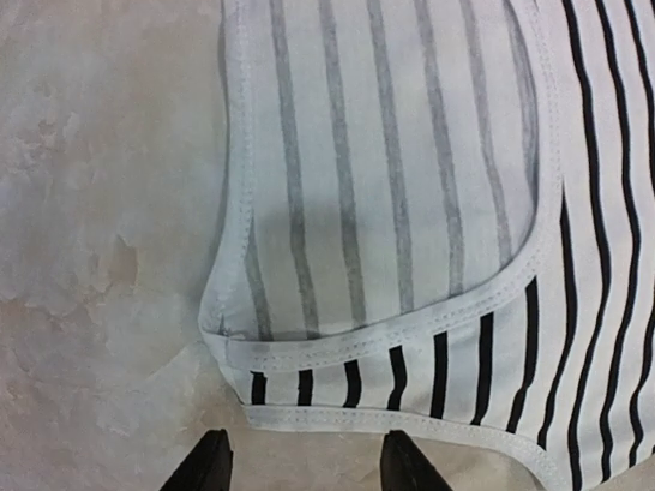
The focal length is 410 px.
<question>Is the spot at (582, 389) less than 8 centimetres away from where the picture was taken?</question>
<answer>no</answer>
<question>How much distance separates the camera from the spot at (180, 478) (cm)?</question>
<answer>6.8</answer>
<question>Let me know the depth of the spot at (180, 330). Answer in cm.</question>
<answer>15.7</answer>
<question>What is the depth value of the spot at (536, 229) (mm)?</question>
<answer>146</answer>
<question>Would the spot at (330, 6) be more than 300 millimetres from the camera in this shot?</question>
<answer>no</answer>
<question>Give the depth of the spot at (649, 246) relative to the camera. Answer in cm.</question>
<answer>14.4</answer>
